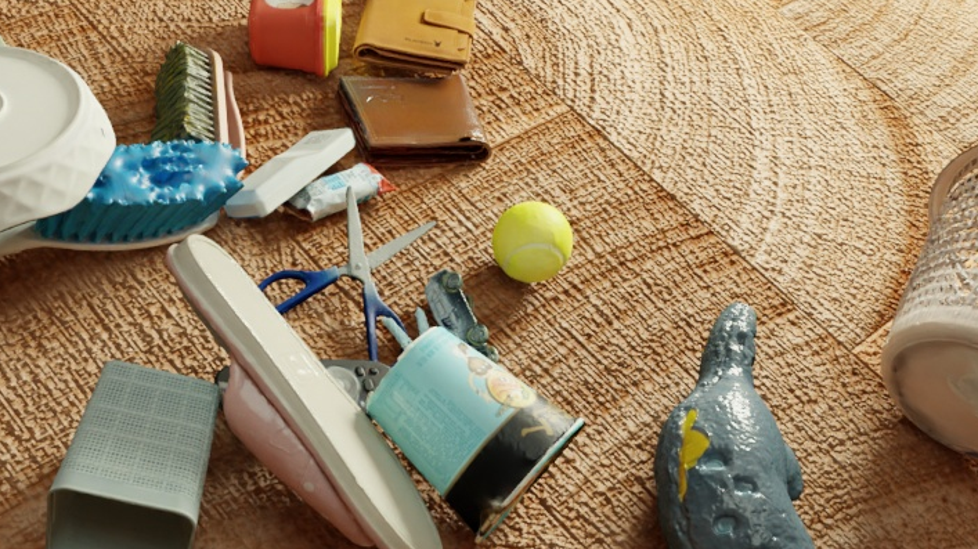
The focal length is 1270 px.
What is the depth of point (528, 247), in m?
0.992
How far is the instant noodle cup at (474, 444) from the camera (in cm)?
86.0
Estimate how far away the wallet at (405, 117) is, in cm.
112.1
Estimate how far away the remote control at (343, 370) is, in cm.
91.0
